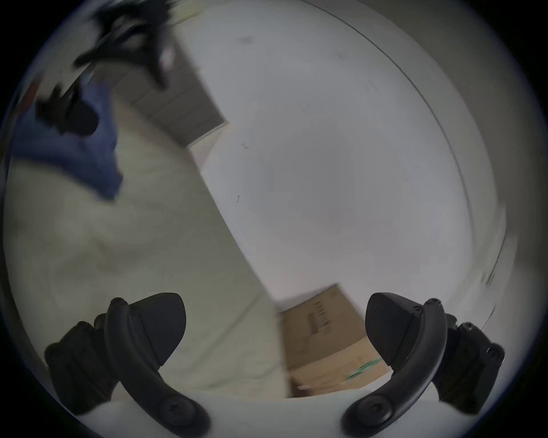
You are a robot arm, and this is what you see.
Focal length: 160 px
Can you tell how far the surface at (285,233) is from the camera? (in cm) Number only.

112.4

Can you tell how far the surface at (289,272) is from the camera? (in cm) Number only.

113.5

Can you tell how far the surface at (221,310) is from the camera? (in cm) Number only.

49.7

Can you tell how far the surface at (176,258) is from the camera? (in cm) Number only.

44.5

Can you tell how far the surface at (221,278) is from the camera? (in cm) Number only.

63.1

